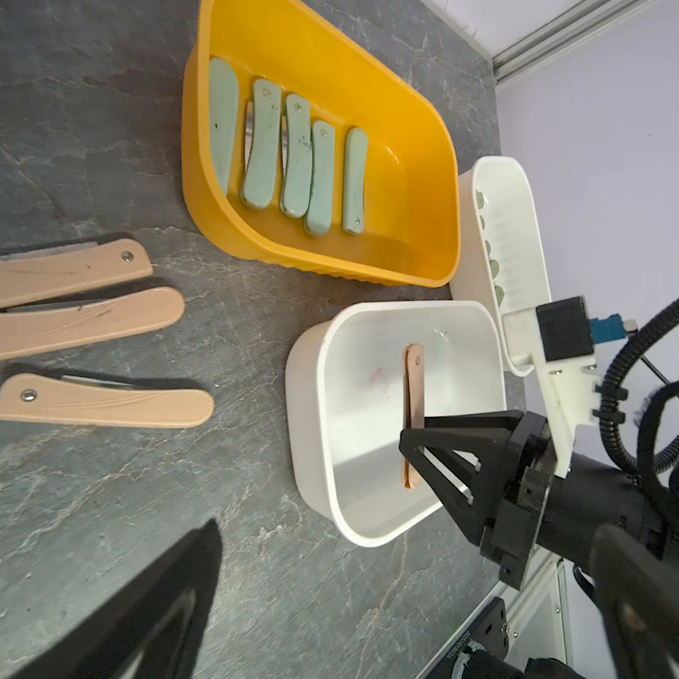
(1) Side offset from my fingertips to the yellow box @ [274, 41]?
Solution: 8.5 cm left
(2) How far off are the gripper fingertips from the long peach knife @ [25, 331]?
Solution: ~21.1 cm
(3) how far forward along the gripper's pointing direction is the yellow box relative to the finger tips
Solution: ~26.9 cm
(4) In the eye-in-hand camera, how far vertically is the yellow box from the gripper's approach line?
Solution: 14.0 cm up
